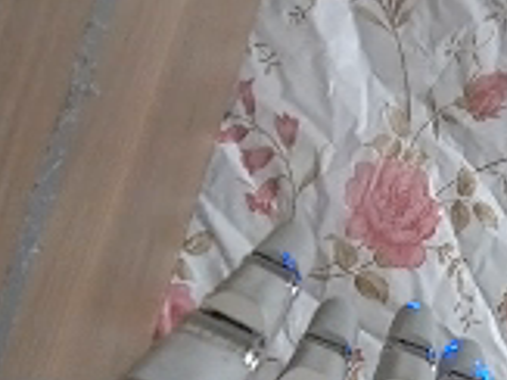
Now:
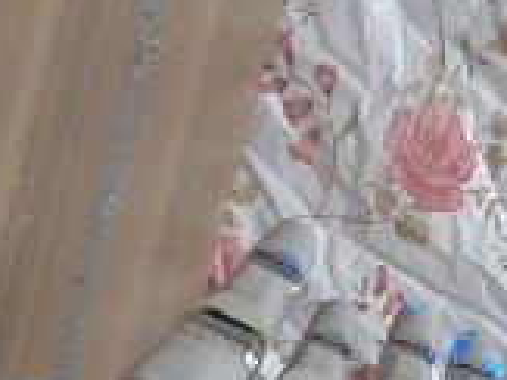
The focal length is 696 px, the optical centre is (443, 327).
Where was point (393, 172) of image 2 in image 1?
[353, 226]
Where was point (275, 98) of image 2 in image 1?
[233, 146]
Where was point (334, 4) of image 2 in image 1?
[298, 55]
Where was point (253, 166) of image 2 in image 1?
[207, 215]
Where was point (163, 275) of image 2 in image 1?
[98, 329]
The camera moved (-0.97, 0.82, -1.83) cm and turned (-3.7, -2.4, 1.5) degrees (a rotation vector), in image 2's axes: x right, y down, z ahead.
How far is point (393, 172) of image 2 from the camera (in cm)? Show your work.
Match in image 1: (353, 226)
Lens distortion: small, but non-square pixels can throw off triangulation
Estimated depth ≈ 56.7 cm
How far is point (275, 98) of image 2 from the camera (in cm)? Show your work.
Match in image 1: (233, 146)
Lens distortion: small, but non-square pixels can throw off triangulation
Estimated depth ≈ 55.2 cm
